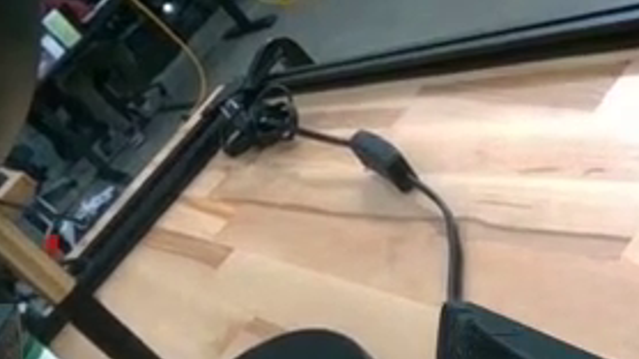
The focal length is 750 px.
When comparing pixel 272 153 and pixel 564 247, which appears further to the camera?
pixel 272 153

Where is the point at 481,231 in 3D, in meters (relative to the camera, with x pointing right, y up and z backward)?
(0.081, -0.027, -0.410)

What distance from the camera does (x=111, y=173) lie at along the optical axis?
4123 mm

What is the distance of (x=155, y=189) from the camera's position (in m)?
0.805

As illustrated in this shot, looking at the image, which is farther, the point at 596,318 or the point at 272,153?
the point at 272,153

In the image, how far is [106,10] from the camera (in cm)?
412.8

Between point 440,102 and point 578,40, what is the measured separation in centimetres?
10.0

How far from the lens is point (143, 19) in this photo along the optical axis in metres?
4.254

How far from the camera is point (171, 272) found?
2.148ft

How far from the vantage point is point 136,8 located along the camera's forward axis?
4.212m

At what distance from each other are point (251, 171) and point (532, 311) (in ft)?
1.288

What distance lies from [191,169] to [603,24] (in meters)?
0.470

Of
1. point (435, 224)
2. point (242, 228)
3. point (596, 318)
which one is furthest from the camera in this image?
point (242, 228)

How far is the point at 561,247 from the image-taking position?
364 millimetres

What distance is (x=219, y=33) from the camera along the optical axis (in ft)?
15.310

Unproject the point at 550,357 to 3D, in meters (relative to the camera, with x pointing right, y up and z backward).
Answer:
(0.027, -0.021, -0.095)

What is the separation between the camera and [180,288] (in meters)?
0.613

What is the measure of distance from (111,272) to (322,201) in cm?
30.9

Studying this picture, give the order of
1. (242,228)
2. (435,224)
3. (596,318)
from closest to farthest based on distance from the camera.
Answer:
(596,318) < (435,224) < (242,228)

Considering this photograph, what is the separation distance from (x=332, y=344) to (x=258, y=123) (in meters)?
0.385

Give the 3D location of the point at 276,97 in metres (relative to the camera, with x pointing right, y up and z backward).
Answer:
(-0.043, 0.077, -0.720)

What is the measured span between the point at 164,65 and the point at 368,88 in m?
3.873
